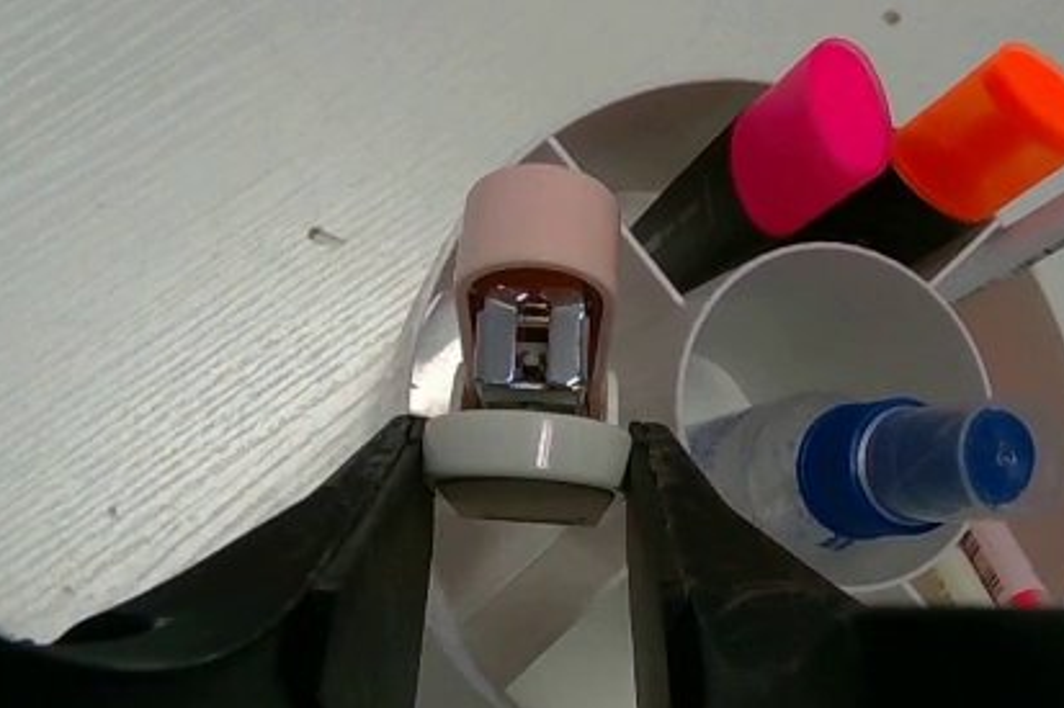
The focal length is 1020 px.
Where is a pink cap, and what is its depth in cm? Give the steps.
Position in the image: (805, 140)
Endpoints: (736, 187), (882, 86)
Apparent span = √((882 − 736)² + (187 − 86)²) = 178 px
True span ≈ 3.1 cm
Depth = focal length × true span ÷ apparent span = 1020 × 3.1 ÷ 178 = 17.8 cm
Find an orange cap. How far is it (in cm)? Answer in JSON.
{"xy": [995, 132], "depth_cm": 16.9}
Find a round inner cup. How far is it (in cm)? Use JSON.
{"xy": [794, 279], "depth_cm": 18.4}
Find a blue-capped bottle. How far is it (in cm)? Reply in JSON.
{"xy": [897, 469], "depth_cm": 14.9}
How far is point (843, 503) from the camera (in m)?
0.162
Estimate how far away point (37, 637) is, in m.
0.241
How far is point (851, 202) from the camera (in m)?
0.189
